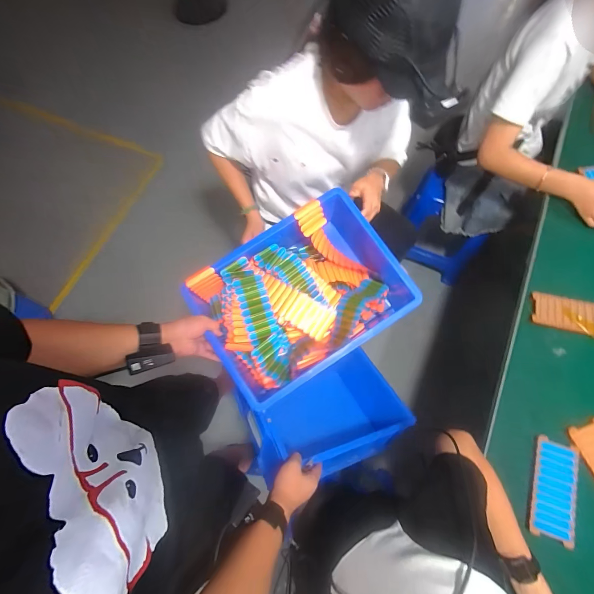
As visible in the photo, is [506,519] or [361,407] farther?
[361,407]

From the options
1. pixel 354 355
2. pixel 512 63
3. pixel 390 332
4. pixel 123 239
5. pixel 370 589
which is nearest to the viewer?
pixel 370 589

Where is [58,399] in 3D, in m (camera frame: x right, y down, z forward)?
(-0.251, 0.107, 0.322)

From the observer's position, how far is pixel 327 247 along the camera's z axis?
711 millimetres

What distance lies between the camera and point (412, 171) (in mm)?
1516

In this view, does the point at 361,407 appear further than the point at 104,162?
No

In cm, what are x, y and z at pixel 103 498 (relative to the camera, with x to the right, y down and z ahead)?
(-19.1, 19.9, 30.3)

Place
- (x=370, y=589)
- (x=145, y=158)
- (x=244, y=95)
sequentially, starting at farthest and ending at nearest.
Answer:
(x=145, y=158) > (x=244, y=95) > (x=370, y=589)

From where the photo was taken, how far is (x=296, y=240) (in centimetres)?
78.4

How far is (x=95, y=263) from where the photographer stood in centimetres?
225.0

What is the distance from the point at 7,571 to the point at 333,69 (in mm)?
698

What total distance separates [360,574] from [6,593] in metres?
0.463

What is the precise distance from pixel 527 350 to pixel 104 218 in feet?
8.376

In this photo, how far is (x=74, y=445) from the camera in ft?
1.070

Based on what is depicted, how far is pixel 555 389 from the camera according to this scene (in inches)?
27.04

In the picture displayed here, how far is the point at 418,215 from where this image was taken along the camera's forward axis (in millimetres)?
1281

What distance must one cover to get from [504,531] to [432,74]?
2.537 feet

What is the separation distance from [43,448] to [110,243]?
2.275 meters

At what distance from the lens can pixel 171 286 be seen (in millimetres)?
2357

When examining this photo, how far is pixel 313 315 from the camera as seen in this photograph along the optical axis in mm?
626

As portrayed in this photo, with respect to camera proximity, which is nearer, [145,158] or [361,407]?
[361,407]

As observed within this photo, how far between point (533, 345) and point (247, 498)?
705 mm

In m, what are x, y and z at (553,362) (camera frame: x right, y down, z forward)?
(0.581, 0.148, 0.697)
